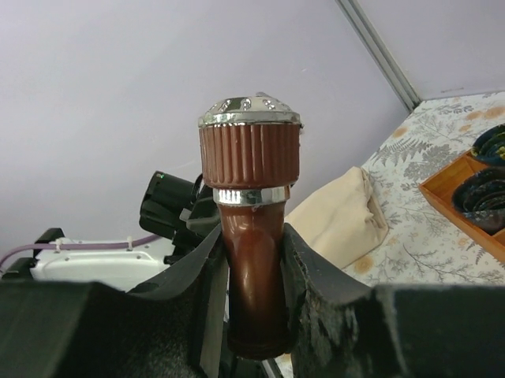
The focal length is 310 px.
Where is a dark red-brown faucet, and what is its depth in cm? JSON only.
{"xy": [249, 134], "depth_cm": 10.5}
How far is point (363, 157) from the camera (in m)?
0.868
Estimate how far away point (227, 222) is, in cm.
11.8
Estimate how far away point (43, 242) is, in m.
0.410
